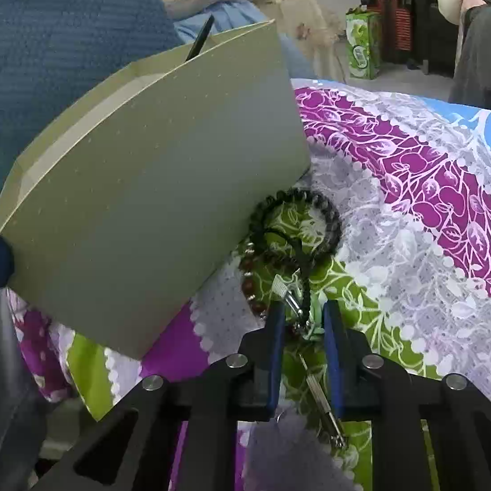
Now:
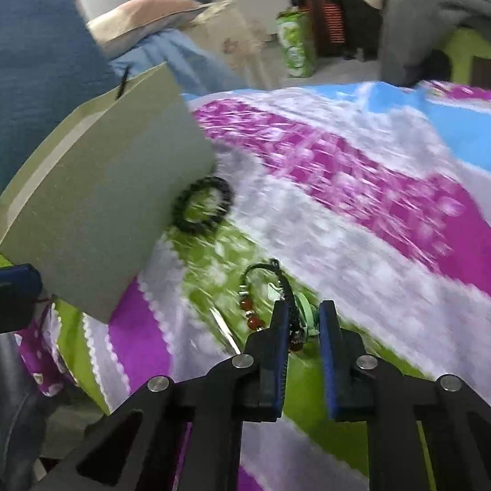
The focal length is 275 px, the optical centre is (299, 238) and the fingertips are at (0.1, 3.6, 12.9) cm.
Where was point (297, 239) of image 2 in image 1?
[423, 301]
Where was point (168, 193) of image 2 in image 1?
[245, 196]
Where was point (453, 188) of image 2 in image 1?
out of view
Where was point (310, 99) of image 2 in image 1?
[429, 115]
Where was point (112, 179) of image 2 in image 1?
[170, 162]
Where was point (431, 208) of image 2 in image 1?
out of view
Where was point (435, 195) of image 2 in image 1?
out of view
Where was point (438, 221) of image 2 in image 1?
out of view
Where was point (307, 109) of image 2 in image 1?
[428, 126]
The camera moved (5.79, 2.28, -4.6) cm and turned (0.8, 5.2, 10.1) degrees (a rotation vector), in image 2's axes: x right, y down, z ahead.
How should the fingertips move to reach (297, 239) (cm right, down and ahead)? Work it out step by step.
Same point in image 1: (423, 301)
Lens distortion: too large to triangulate
Estimated depth ≈ 17.7 cm
Right of the camera = (x - centre x) · depth / focal length = (297 - 299) · 17.7 / 275 = -0.1 cm
Down from the camera = (y - centre y) · depth / focal length = (239 - 238) · 17.7 / 275 = 0.1 cm
From the fingertips = (right, down, depth) - fingertips = (-0.1, 0.1, 17.7) - (0.1, 3.6, 12.9) = (-0.2, -3.5, 4.8) cm
Between the fingers? no
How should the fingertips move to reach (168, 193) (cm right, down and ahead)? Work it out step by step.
Same point in image 1: (245, 196)
Lens distortion: too large to triangulate
Estimated depth ≈ 20.0 cm
Right of the camera ≈ -10.5 cm
Down from the camera ≈ -3.6 cm
From the fingertips = (right, down, depth) - fingertips = (-10.5, -3.6, 20.0) - (0.1, 3.6, 12.9) = (-10.6, -7.2, 7.1) cm
Between the fingers? no
